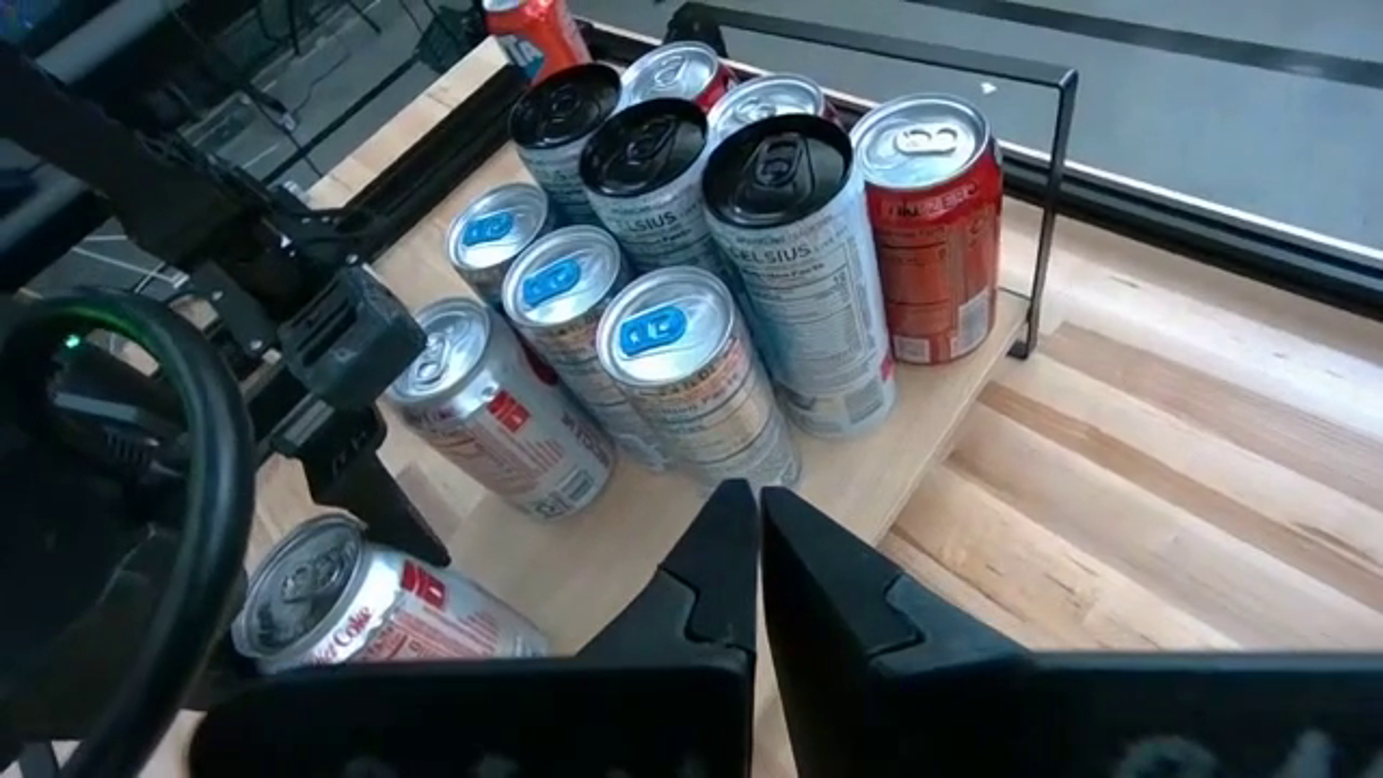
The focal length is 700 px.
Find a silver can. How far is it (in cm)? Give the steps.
Position in the image: (675, 346)
Opposite edges: (640, 414), (759, 362)
Apparent size = √((759 − 640)² + (414 − 362)²) = 130 px
Physical size ≈ 4.8 cm
Depth = focal length × physical size ÷ apparent size = 700 × 4.8 ÷ 130 = 25.8 cm
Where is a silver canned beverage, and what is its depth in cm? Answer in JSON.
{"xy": [487, 409], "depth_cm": 29.1}
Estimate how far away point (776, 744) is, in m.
0.33
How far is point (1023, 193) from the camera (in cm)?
44.0
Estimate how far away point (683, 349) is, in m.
0.24
